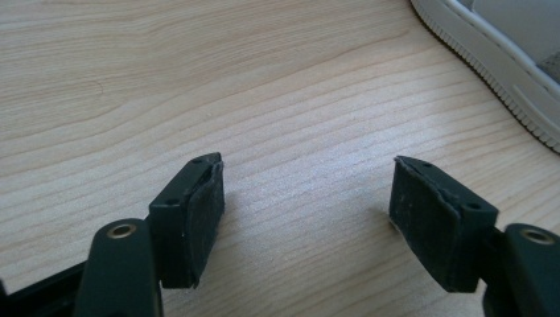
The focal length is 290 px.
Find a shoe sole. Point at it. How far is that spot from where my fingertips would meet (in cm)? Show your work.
Where the fingertips would meet: pixel (304, 177), depth ≈ 11.4 cm
Shoe sole: pixel (530, 95), depth ≈ 12.1 cm
Ahead = object depth - fingertip depth = 12.1 - 11.4 = 0.7 cm
Right of the fingertips ≈ 9.7 cm
Down from the fingertips ≈ -3.4 cm
Straight-line distance = sqrt(ahead^2 + right^2 + down^2) = sqrt(0.7^2 + 9.7^2 + (-3.4)^2) = 10.3 cm
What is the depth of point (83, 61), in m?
0.145
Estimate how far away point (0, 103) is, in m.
0.131
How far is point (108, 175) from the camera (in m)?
0.114
